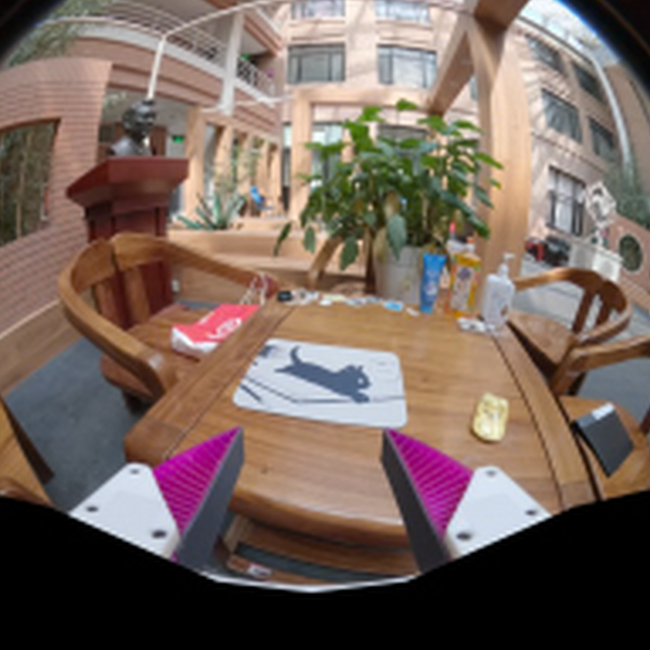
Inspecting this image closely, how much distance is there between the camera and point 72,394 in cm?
108.5

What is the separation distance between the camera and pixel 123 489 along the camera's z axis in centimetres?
7.5

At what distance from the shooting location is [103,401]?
43.37 inches

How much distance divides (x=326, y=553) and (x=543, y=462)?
1.893 ft

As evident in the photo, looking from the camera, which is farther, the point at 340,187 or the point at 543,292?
the point at 543,292

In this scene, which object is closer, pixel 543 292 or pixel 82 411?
pixel 82 411

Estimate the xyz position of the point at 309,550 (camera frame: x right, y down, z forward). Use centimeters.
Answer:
(-3.2, 58.4, 60.0)

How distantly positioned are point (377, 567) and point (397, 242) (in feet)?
3.303

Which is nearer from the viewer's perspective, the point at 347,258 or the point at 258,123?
the point at 347,258

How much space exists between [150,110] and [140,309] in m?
1.206

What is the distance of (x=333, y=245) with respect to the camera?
1.373 m

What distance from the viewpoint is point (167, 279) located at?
174.9cm

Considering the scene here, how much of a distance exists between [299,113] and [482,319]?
4819 mm

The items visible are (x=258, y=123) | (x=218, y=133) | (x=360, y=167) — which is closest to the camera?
(x=360, y=167)

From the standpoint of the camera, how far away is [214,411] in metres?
0.392

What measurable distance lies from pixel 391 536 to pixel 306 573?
0.584 metres

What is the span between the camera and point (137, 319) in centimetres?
99.4

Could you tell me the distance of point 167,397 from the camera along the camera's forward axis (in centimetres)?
40.1

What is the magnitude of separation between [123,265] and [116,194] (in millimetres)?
580

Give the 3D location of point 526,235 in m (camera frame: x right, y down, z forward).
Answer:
(1.298, -0.569, 1.503)

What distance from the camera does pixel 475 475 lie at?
9.6 centimetres

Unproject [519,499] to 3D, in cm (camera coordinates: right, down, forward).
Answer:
(7.0, 6.1, 7.2)

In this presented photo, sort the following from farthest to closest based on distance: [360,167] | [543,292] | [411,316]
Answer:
1. [543,292]
2. [360,167]
3. [411,316]
